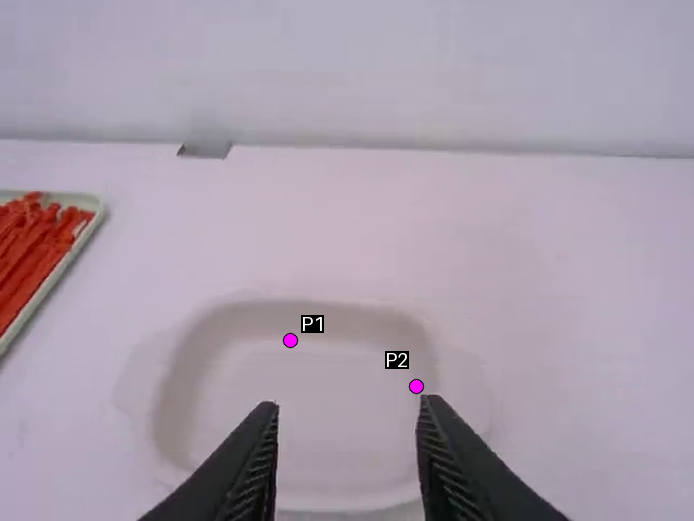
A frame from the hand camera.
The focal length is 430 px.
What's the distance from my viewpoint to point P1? 13.4 inches.
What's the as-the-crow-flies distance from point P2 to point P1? 4.1 inches.
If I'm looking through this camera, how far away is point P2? 12.2 inches.
